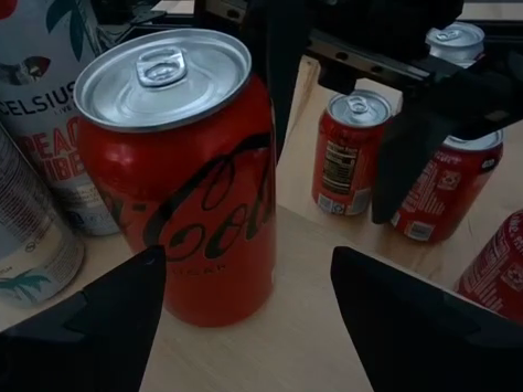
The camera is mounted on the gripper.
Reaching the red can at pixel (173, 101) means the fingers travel 2 centimeters left, 5 centimeters up and 0 centimeters forward.
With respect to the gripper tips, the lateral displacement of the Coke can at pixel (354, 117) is 11 centimeters right.
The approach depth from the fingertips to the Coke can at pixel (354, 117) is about 22 centimeters.
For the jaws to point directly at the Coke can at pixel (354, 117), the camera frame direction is up.
